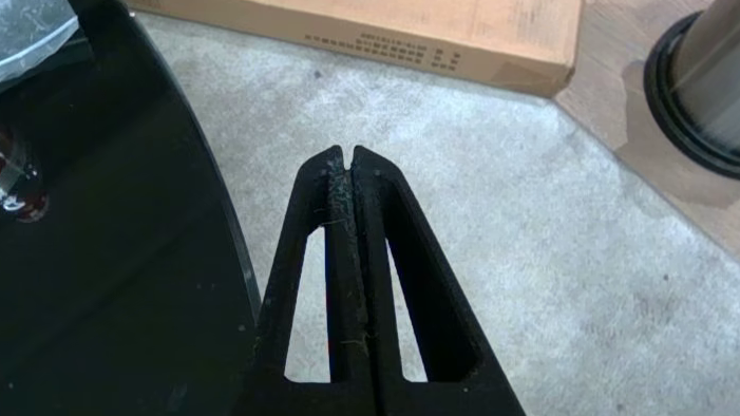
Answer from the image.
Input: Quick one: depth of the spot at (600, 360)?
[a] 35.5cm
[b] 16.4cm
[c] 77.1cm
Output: [c]
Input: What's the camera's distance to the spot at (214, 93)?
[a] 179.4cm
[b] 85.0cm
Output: [b]
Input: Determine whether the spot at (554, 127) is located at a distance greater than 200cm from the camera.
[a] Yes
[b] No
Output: [b]
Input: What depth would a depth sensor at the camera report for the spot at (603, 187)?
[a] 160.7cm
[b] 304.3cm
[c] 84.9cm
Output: [c]
